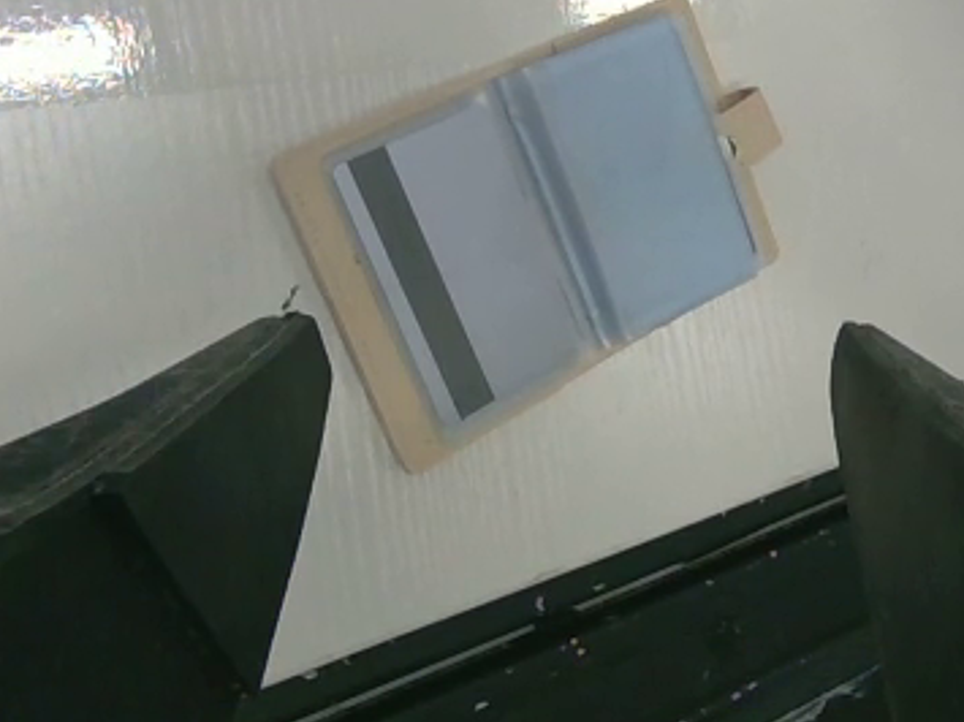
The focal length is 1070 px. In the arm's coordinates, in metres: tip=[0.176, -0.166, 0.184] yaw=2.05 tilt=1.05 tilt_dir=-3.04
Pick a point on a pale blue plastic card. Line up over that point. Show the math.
Pale blue plastic card: at (647, 177)
Going straight down, the gripper lands at: (268, 300)
Offset right in the image ~ 0.119 m
Offset up in the image ~ 0.038 m
Image right, in the arm's axes = (cos(yaw), sin(yaw)) = (cos(2.05), sin(2.05)) = (-0.461, 0.887)
Image up, in the arm's axes = (-sin(yaw), cos(yaw)) = (-0.887, -0.461)
Move = offset right * image right + offset up * image up = 0.119 * (-0.461, 0.887) + 0.038 * (-0.887, -0.461) = (-0.089, 0.088) m
Target = tip + move = (0.176, -0.166) + (-0.089, 0.088) = (0.087, -0.078) m
Length of the move = sqrt((-0.089)**2 + 0.088**2) = 0.125 m
Lined up already (within 0.02 m)? 0.125 >= 0.02, so no
